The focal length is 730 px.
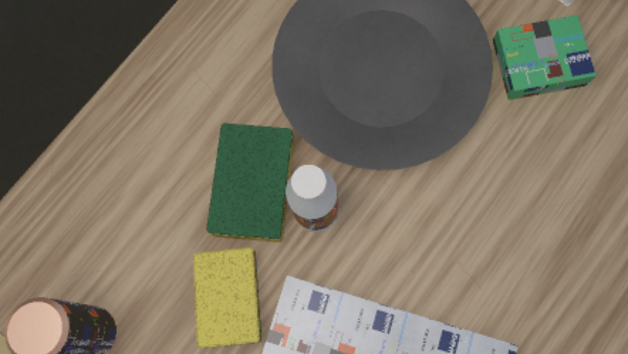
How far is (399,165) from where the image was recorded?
29.46 inches

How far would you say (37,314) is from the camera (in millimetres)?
615

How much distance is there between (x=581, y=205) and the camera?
745mm

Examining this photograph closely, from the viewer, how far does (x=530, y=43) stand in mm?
756

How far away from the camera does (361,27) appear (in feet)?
2.62

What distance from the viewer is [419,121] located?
769 millimetres

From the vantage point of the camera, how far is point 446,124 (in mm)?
760

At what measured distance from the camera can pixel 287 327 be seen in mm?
718

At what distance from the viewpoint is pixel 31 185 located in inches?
30.77
